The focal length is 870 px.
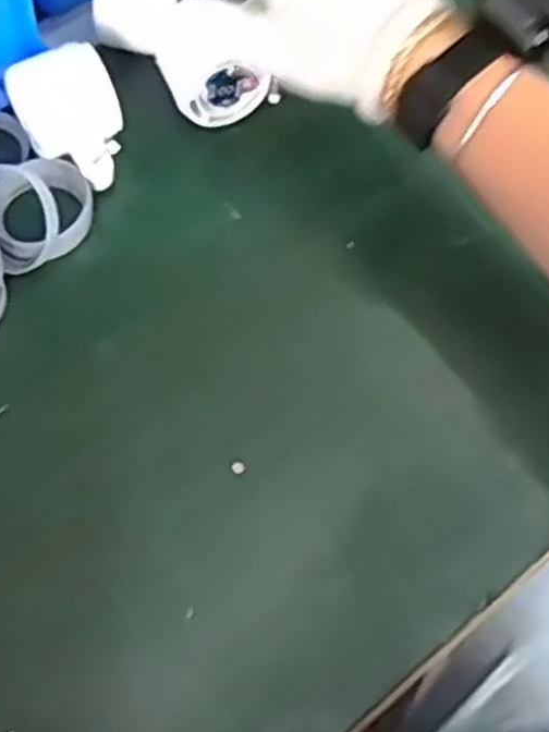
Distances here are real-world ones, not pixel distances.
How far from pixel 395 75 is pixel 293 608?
26.5 centimetres

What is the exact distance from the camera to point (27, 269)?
0.48 metres

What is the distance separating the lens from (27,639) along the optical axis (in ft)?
1.32

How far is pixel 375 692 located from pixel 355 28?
1.075 feet

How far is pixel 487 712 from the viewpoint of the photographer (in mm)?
549

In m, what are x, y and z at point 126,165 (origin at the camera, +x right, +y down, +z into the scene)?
(-0.097, -0.131, 0.556)

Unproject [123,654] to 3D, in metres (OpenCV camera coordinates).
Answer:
(-0.070, 0.133, 0.405)

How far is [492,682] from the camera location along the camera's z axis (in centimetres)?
55.9

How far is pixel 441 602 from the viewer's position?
416mm

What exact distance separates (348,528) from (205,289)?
148 millimetres

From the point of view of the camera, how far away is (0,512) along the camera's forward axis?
1.405 ft

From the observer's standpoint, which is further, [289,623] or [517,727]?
[517,727]

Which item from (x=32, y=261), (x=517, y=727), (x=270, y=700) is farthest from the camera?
(x=517, y=727)

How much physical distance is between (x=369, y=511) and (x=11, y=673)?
7.20 inches

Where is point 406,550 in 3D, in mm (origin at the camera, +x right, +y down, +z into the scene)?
(62, 88, 425)

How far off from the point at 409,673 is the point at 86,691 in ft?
0.48

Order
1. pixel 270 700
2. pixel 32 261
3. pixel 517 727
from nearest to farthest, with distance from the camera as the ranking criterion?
pixel 270 700 → pixel 32 261 → pixel 517 727

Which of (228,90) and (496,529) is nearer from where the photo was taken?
(496,529)

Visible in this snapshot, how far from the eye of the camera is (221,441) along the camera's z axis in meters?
0.44

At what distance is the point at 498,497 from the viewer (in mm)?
431

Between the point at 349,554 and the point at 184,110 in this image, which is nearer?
the point at 349,554

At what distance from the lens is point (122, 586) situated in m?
0.42

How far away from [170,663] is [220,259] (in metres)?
0.21
